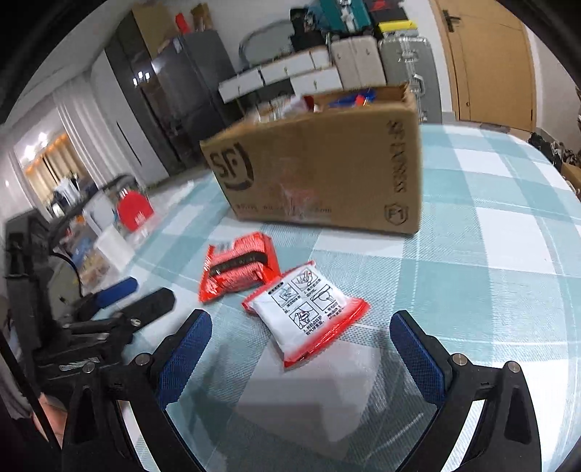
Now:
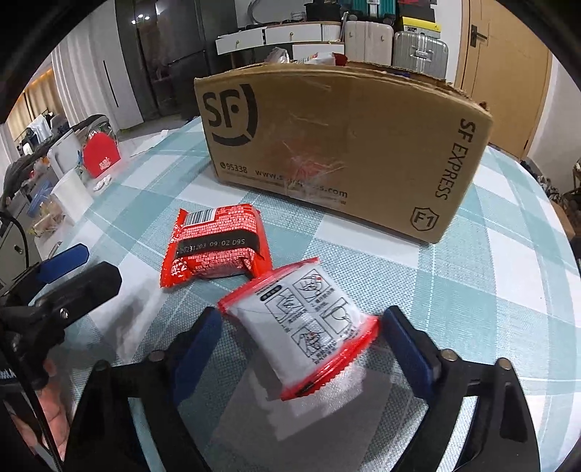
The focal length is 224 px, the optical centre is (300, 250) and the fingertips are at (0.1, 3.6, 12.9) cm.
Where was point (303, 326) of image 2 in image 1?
[297, 307]
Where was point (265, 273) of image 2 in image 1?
[273, 279]
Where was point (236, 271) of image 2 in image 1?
[253, 282]
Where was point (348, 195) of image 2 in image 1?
[332, 210]
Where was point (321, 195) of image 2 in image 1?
[313, 215]
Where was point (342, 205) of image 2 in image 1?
[331, 219]
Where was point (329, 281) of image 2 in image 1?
[317, 274]
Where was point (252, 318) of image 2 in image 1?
[263, 307]
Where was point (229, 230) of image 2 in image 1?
[244, 253]
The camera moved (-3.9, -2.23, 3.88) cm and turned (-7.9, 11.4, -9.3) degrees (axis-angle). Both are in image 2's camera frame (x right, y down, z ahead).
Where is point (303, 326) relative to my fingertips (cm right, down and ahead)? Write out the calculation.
Match in image 1: (297, 307)
Lens distortion: small
Without the rotation = (297, 307) rotated by (7.9, -11.4, 9.3) degrees = (246, 271)
Parallax in x = 246 - 303 = -57 px
Pixels from centre = 246 - 300 = -54 px
Depth = (focal length × move right - pixels from centre × move ahead) / parallax = (224 × (-3.9) - (-54) × 3.88) / (-57) = (-873.6 - (-209.52)) / (-57) = -664.08 / (-57) = 11.7 cm
Right of the camera ≈ 0.2 cm
Down from the camera ≈ 4.1 cm
From the fingertips = (right, down, depth) - fingertips = (0.2, 4.1, 11.7) - (0.1, 3.6, 12.9) = (0.1, 0.5, -1.2) cm
Between the fingers? yes
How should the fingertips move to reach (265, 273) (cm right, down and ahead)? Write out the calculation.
Match in image 1: (273, 279)
Lens distortion: small
Without the rotation = (273, 279) rotated by (7.9, -11.4, 9.3) degrees = (224, 240)
Parallax in x = 224 - 265 = -41 px
Pixels from centre = 224 - 300 = -76 px
Depth = (focal length × move right - pixels from centre × move ahead) / parallax = (224 × (-3.9) - (-76) × 3.88) / (-41) = (-873.6 - (-294.88)) / (-41) = -578.72 / (-41) = 14.1 cm
Right of the camera = (x - centre x) × depth / focal length = (265 - 300) × 14.1 / 224 = -2.2 cm
Down from the camera = (y - centre y) × depth / focal length = (273 - 250) × 14.1 / 224 = 1.4 cm
From the fingertips = (right, down, depth) - fingertips = (-2.2, 1.4, 14.1) - (0.1, 3.6, 12.9) = (-2.3, -2.2, 1.2) cm
Between the fingers? no
